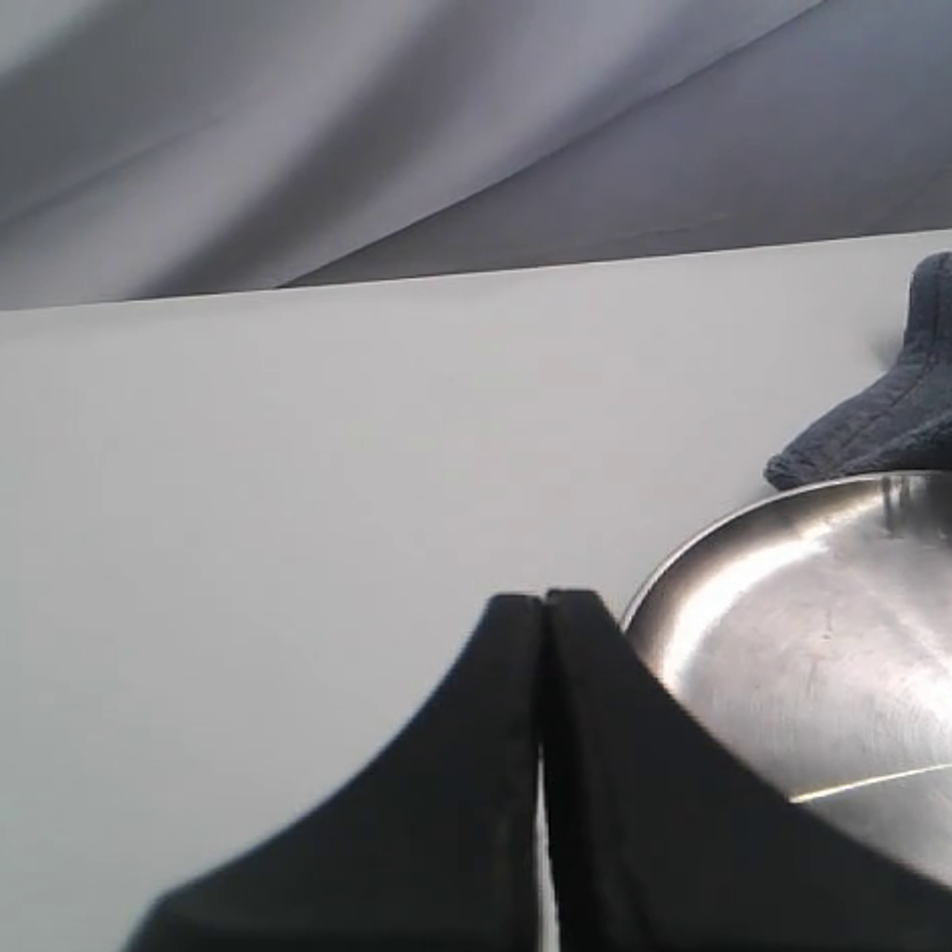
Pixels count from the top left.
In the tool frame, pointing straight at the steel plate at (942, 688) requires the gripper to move down.
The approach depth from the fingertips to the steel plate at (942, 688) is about 175 millimeters.
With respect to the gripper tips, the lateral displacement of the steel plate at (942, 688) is 131 millimeters to the right.
